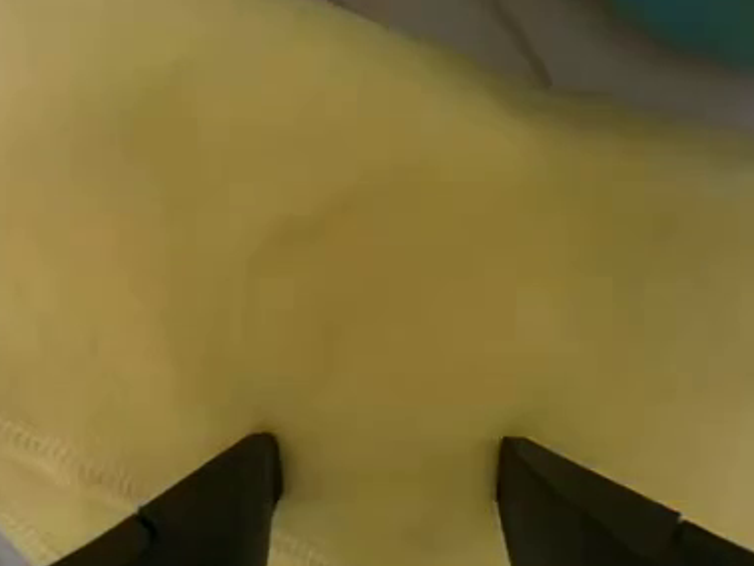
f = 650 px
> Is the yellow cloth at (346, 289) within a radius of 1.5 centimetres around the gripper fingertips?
no
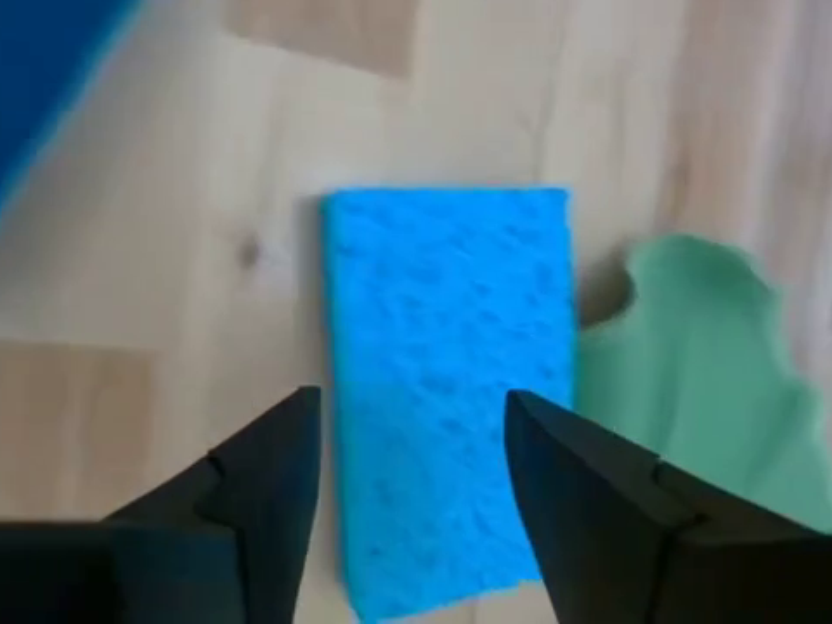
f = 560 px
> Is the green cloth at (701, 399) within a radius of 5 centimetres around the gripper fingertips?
no
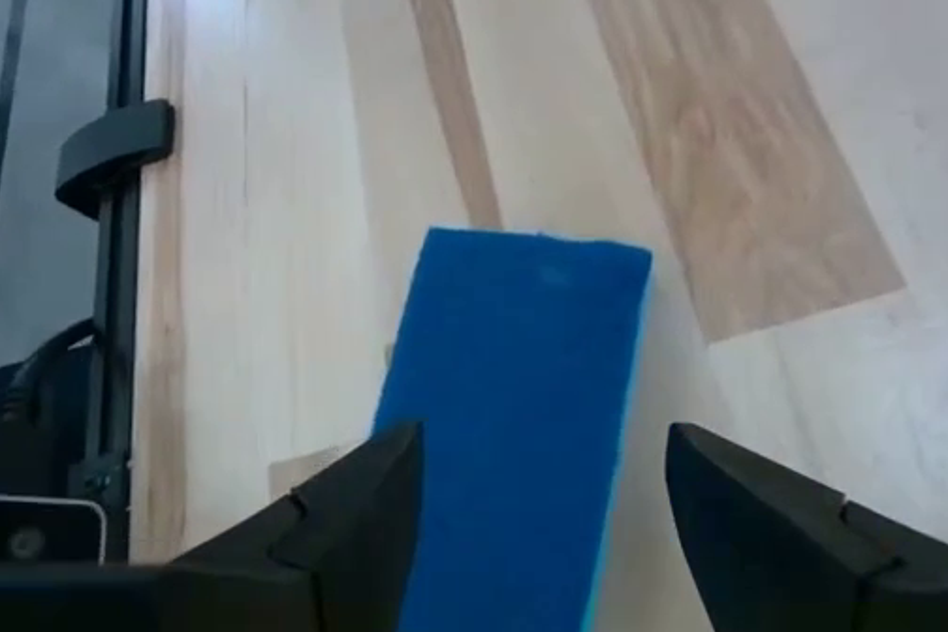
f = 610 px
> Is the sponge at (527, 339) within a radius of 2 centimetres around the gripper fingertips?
no
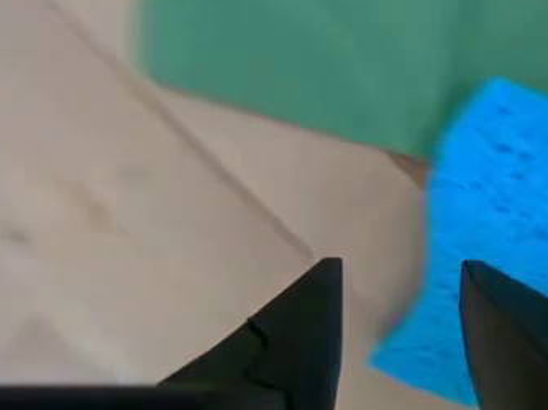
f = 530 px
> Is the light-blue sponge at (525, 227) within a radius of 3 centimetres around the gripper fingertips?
no
